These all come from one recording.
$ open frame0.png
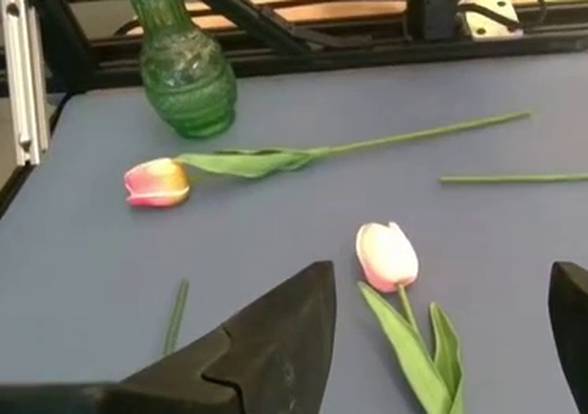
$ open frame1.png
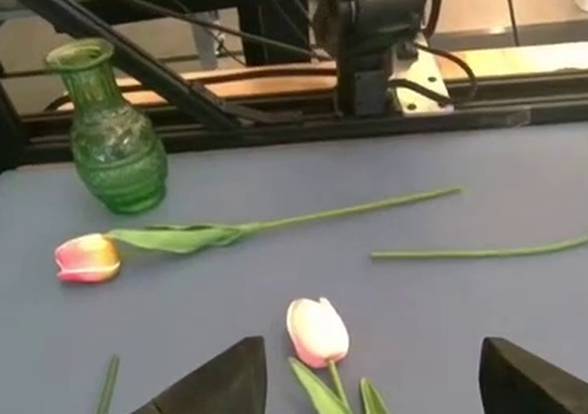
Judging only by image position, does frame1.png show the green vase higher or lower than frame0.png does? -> lower
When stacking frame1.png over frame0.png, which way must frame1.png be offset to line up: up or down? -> up
